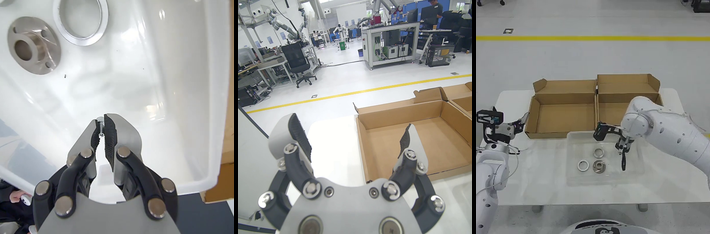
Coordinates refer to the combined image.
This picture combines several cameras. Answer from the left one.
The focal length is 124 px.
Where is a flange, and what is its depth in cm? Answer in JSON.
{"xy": [33, 45], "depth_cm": 11.1}
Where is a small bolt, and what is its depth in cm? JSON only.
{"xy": [101, 127], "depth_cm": 12.5}
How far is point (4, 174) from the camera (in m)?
0.127
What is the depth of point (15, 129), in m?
0.223
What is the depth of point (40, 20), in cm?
11.4
